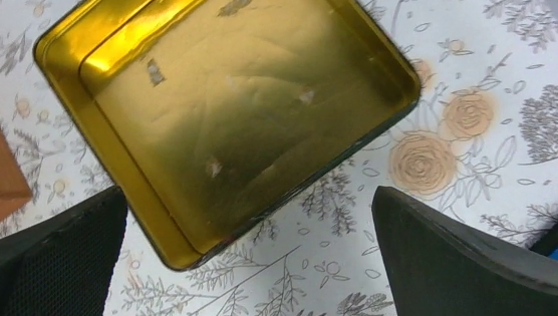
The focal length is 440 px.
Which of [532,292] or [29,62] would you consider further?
[29,62]

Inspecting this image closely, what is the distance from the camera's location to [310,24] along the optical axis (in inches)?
11.07

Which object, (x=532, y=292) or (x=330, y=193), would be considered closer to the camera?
(x=532, y=292)

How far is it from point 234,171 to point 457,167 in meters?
0.14

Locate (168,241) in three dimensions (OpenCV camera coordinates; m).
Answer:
(-0.065, 0.049, 0.252)

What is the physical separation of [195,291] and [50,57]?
0.18 meters

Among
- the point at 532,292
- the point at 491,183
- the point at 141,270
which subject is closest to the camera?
the point at 532,292

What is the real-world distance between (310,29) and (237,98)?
0.07 metres

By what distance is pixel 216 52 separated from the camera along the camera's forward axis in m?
0.29

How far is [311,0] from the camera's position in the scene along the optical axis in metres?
0.28

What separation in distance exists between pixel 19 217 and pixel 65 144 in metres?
0.06

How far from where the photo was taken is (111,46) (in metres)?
0.29

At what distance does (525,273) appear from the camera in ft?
0.25

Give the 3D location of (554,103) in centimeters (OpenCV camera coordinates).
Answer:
(16.2, -3.2, 26.3)

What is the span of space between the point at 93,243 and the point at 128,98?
199mm

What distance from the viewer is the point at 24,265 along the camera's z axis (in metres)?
0.08

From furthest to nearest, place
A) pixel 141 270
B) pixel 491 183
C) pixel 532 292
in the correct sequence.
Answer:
1. pixel 141 270
2. pixel 491 183
3. pixel 532 292

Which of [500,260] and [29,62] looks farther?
[29,62]

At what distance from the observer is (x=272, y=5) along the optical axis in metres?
0.28

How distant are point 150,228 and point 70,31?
13.6 cm

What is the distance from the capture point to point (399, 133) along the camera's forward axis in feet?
0.90

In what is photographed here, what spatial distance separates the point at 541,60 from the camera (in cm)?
26.5

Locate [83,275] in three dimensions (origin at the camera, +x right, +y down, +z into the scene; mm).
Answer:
(-51, 30, 110)
